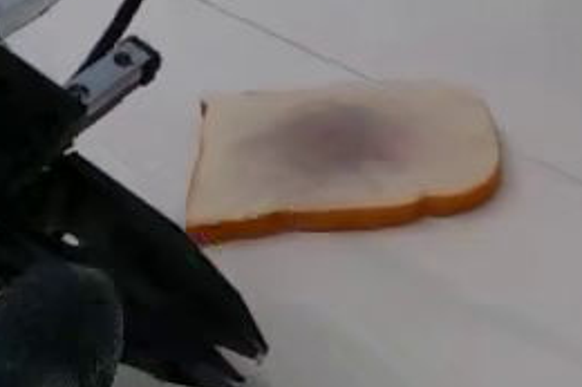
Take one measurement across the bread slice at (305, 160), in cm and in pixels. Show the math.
True size ≈ 13.9 cm
Endpoints: (195, 170), (498, 143)
Apparent size = √((498 − 195)² + (170 − 143)²) = 304 px
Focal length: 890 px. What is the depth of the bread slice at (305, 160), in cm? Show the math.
Depth = focal length × true size ÷ apparent size = 890 × 13.9 ÷ 304 = 40.7 cm
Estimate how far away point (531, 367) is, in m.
0.303
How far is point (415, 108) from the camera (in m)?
0.438
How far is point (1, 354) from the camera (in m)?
0.081
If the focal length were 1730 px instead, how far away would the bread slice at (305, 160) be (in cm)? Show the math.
Depth = focal length × true size ÷ apparent size = 1730 × 13.9 ÷ 304 = 79.1 cm
